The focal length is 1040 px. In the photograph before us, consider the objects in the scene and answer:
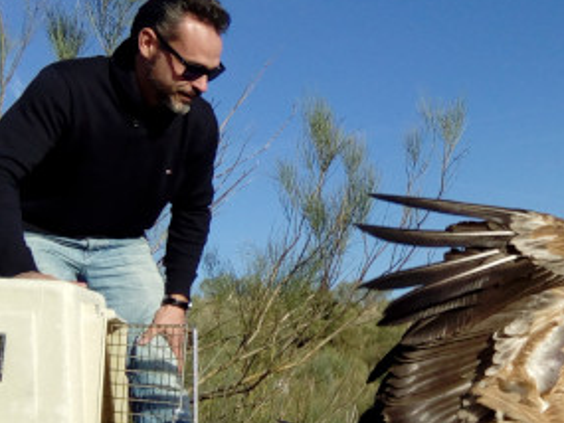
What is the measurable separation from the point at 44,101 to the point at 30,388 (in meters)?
1.40

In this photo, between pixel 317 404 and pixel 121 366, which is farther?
pixel 317 404

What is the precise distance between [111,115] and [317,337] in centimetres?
344

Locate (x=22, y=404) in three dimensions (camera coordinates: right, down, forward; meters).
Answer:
(-0.83, 0.63, 3.50)

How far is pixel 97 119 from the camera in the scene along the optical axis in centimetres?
454

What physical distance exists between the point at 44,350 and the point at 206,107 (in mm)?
1822

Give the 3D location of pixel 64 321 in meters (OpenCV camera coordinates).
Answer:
(-0.70, 0.36, 3.54)

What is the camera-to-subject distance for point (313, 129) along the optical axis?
8203 millimetres

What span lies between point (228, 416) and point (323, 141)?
7.45 feet

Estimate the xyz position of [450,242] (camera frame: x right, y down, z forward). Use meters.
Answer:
(0.71, 0.13, 4.38)

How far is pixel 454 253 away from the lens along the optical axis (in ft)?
14.6

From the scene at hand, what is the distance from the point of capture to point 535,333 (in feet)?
14.4

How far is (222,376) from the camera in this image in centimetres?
724

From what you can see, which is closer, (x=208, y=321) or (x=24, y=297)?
(x=24, y=297)

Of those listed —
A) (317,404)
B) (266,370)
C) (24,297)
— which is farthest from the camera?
(317,404)

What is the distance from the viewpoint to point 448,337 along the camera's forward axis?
4431 mm

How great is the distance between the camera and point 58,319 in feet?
11.6

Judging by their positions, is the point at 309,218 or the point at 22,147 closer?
the point at 22,147

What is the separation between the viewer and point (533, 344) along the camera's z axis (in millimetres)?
4418

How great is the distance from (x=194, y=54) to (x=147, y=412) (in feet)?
5.08

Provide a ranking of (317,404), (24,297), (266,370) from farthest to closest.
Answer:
(317,404), (266,370), (24,297)

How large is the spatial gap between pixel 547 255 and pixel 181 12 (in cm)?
185

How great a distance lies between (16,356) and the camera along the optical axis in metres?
3.52
